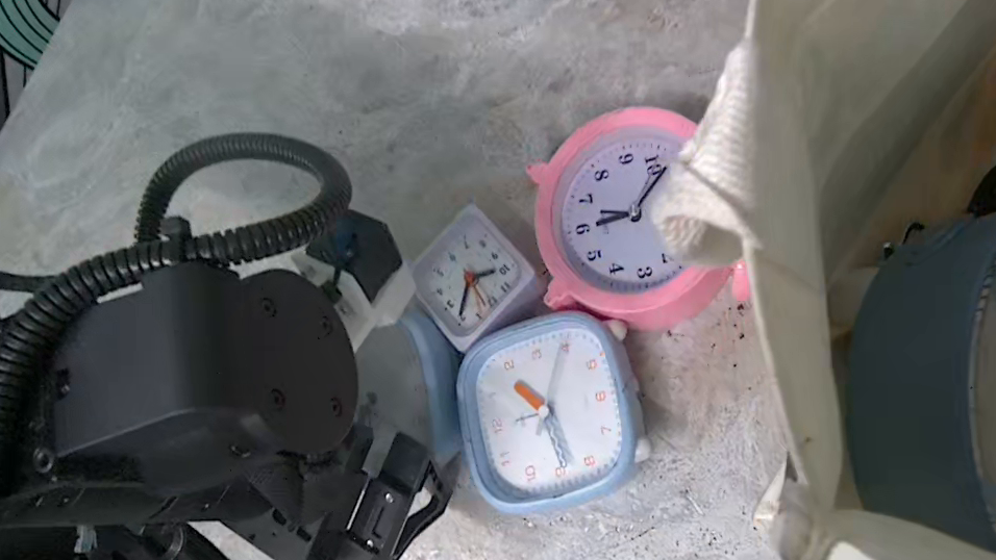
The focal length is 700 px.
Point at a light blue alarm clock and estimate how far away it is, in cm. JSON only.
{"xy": [556, 449], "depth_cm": 36.1}
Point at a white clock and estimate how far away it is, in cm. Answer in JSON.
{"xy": [480, 283], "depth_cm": 40.2}
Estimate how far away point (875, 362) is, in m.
0.216
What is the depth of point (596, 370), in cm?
36.9
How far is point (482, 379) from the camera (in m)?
0.387
